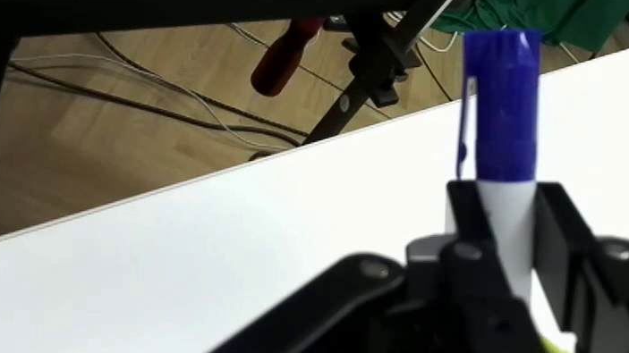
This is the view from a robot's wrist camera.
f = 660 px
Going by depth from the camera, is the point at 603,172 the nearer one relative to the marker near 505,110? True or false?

false

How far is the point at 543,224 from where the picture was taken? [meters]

0.150 meters

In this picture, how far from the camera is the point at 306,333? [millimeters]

104 millimeters

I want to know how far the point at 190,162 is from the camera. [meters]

1.254 meters

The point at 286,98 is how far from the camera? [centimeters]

147.9 centimeters

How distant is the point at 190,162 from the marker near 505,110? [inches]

44.5 inches

